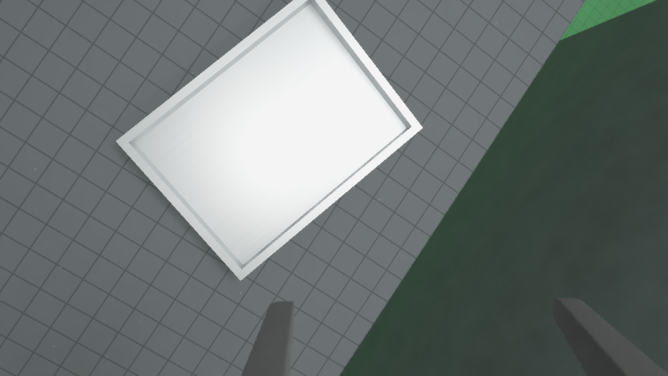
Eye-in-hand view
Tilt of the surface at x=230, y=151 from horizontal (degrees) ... 0°
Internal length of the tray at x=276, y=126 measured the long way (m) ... 0.232 meters
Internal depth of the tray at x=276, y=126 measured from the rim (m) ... 0.020 meters
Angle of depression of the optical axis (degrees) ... 81°
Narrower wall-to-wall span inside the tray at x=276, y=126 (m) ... 0.167 meters
